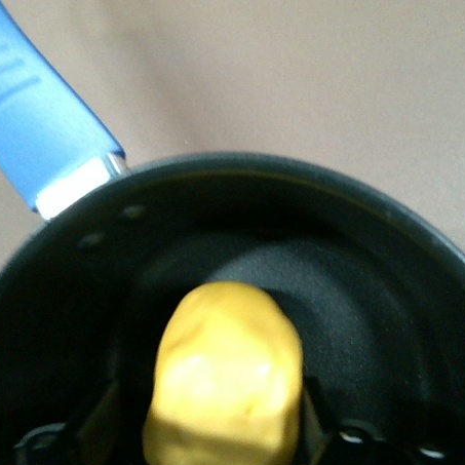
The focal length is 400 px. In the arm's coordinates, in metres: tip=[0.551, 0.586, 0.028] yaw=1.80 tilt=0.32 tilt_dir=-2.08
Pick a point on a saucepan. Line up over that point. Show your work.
Saucepan: pixel (397, 339)
Where the gripper would land: (209, 392)
Gap right in the picture ~ 0.078 m
Gap up in the picture ~ 0.020 m
Picture right, in the arm's axes = (cos(yaw), sin(yaw)) = (cos(1.80), sin(1.80)) = (-0.227, 0.974)
Picture up, in the arm's axes = (-sin(yaw), cos(yaw)) = (-0.974, -0.227)
Move = gap right * picture right + gap up * picture up = 0.078 * (-0.227, 0.974) + 0.020 * (-0.974, -0.227) = (-0.037, 0.071) m
Target = tip + move = (0.551, 0.586) + (-0.037, 0.071) = (0.514, 0.657) m
Distance to move = sqrt((-0.037)**2 + 0.071**2) = 0.080 m
Lined up already (within 0.02 m)? 0.080 >= 0.02, so no
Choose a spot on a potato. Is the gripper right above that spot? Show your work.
Potato: pixel (225, 395)
Where the gripper would land: (209, 392)
Gap right in the picture ~ 0.015 m
Gap up in the picture ~ 0.008 m
Picture right, in the arm's axes = (cos(yaw), sin(yaw)) = (cos(1.80), sin(1.80)) = (-0.227, 0.974)
Picture up, in the arm's axes = (-sin(yaw), cos(yaw)) = (-0.974, -0.227)
Move = gap right * picture right + gap up * picture up = 0.015 * (-0.227, 0.974) + 0.008 * (-0.974, -0.227) = (-0.011, 0.013) m
Target = tip + move = (0.551, 0.586) + (-0.011, 0.013) = (0.540, 0.599) m
Distance to move = sqrt((-0.011)**2 + 0.013**2) = 0.017 m
Lined up (within 0.02 m)? 0.017 < 0.02, so yes
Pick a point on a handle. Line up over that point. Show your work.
Handle: pixel (12, 102)
Where the gripper would land: (209, 392)
Gap right in the picture ~ -0.040 m
Gap up in the picture ~ 0.100 m
Picture right, in the arm's axes = (cos(yaw), sin(yaw)) = (cos(1.80), sin(1.80)) = (-0.227, 0.974)
Picture up, in the arm's axes = (-sin(yaw), cos(yaw)) = (-0.974, -0.227)
Move = gap right * picture right + gap up * picture up = -0.040 * (-0.227, 0.974) + 0.100 * (-0.974, -0.227) = (-0.088, -0.062) m
Target = tip + move = (0.551, 0.586) + (-0.088, -0.062) = (0.463, 0.524) m
Distance to move = sqrt((-0.088)**2 + (-0.062)**2) = 0.108 m
Lined up already (within 0.02 m)? 0.108 >= 0.02, so no
